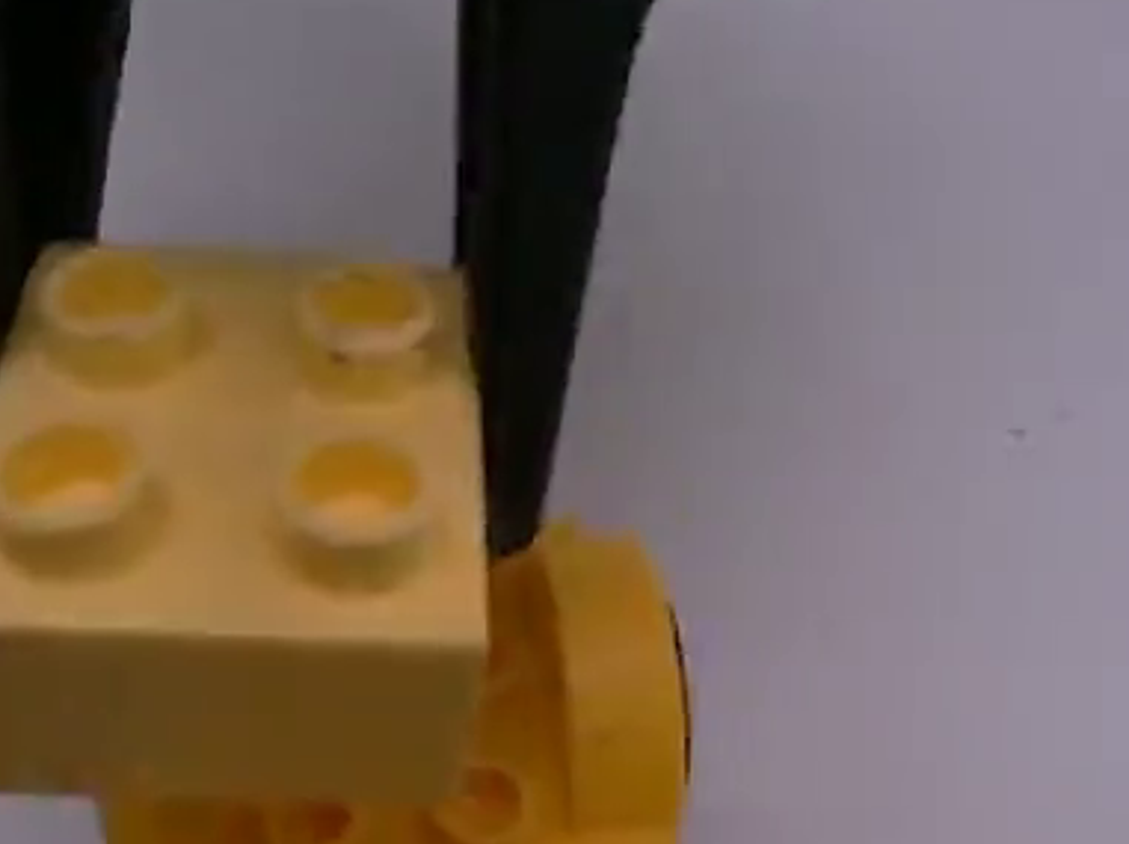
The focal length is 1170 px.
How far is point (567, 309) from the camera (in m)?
0.076
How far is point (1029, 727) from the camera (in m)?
0.142
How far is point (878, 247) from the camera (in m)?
0.205
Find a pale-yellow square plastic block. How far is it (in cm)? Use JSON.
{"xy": [205, 584], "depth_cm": 6.5}
